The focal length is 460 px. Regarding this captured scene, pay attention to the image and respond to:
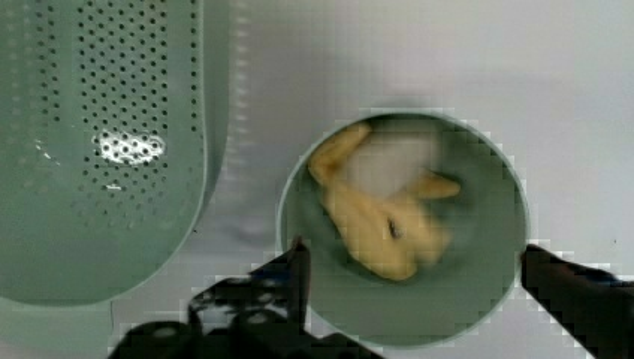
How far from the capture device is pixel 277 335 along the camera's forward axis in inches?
3.73

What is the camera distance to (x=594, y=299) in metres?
0.127

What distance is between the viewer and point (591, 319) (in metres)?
0.128

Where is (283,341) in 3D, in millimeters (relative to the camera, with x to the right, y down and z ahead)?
(-8, 33, 93)

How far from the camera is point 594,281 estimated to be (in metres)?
0.130

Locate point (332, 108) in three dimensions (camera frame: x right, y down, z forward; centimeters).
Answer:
(0.6, -4.2, 29.2)

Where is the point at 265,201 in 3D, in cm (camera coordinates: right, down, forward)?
(-3.6, 1.6, 28.4)

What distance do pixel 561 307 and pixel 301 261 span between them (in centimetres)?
8.1

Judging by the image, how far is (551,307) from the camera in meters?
0.146

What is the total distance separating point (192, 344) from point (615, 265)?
28.6 cm

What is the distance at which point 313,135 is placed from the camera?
290mm

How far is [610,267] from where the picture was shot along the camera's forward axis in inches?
11.33

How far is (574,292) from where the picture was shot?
0.134m

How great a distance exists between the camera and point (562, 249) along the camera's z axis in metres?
0.288

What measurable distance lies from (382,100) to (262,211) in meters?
0.103
